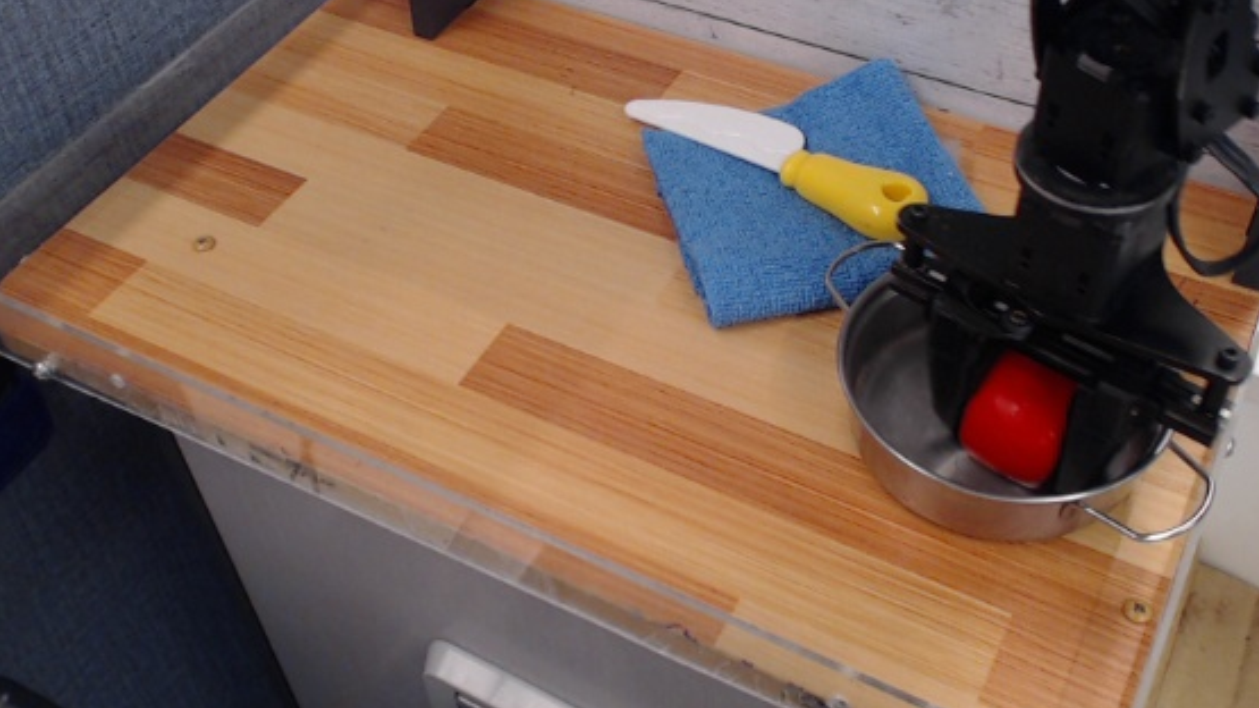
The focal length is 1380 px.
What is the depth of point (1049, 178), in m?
0.34
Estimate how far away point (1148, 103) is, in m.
0.32
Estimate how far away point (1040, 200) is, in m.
0.34
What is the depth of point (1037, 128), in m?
0.34
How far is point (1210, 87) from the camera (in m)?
0.31
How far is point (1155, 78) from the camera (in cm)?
31.3
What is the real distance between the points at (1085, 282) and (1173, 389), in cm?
4.4
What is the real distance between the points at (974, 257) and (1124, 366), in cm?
5.0
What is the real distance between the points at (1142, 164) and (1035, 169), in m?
0.03
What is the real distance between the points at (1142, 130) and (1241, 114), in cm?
3.4
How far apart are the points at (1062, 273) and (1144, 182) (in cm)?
3.4
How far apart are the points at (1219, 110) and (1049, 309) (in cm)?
7.2
